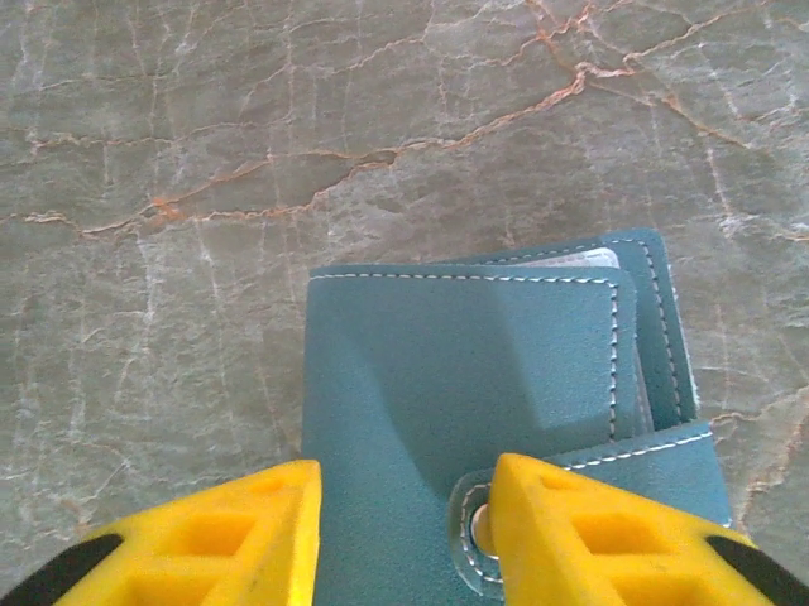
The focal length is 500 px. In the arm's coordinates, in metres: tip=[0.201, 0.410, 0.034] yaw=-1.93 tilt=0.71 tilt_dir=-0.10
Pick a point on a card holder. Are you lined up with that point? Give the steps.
Card holder: pixel (455, 368)
Spot straight below the gripper: (411, 484)
Gap right in the picture ≈ 0.009 m
Gap up in the picture ≈ 0.022 m
Picture right, in the arm's axes = (cos(yaw), sin(yaw)) = (cos(-1.93), sin(-1.93)) = (-0.352, -0.936)
Picture up, in the arm's axes = (-sin(yaw), cos(yaw)) = (0.936, -0.352)
Move = gap right × picture right + gap up × picture up = 0.009 × (-0.352, -0.936) + 0.022 × (0.936, -0.352) = (0.017, -0.016) m
Target = tip + move = (0.201, 0.410) + (0.017, -0.016) = (0.218, 0.394) m
Length of the move = √(0.017² + (-0.016)²) = 0.023 m
Lined up (within 0.02 m)? 0.023 ≥ 0.02, so no
